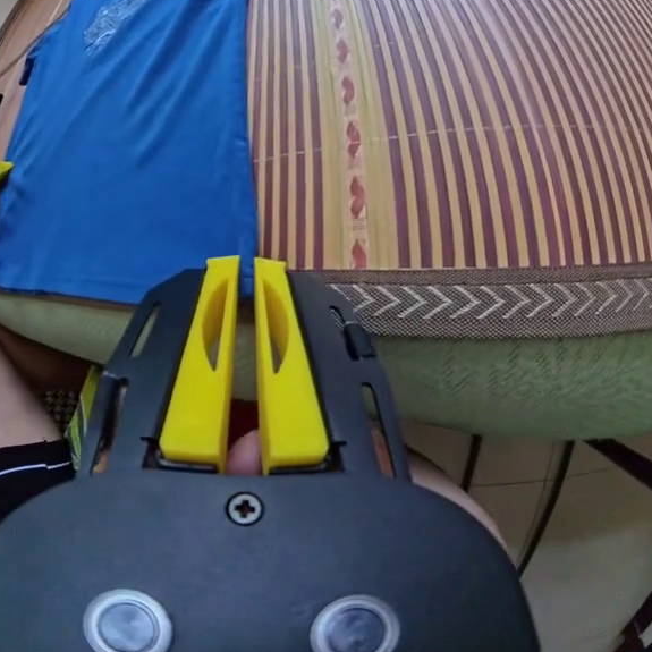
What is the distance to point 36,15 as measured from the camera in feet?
1.831

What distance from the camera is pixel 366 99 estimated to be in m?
0.235

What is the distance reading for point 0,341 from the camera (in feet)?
1.865

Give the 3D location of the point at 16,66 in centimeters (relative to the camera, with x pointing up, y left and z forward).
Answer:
(96.8, 116.0, 53.9)

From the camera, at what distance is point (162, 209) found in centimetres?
29.2

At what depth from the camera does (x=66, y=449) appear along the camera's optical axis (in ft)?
1.893

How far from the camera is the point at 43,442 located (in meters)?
0.545

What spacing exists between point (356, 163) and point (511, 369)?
201 mm

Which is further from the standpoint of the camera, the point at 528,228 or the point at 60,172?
the point at 60,172

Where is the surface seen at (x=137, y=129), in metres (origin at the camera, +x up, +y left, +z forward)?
(0.246, 0.233, 0.303)

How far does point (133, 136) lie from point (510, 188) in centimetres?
42.2

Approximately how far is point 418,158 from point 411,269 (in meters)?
0.088

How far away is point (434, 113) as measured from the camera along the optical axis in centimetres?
21.9

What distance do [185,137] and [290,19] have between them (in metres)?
0.191

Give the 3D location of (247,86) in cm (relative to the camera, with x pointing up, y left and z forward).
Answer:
(25.4, 7.4, 27.0)

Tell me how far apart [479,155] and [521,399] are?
192 millimetres

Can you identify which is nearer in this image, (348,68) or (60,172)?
(348,68)

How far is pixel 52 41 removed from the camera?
0.374 meters

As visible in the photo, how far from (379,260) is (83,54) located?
69.7cm

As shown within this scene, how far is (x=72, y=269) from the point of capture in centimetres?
33.8

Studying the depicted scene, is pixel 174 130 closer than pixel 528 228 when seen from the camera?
No
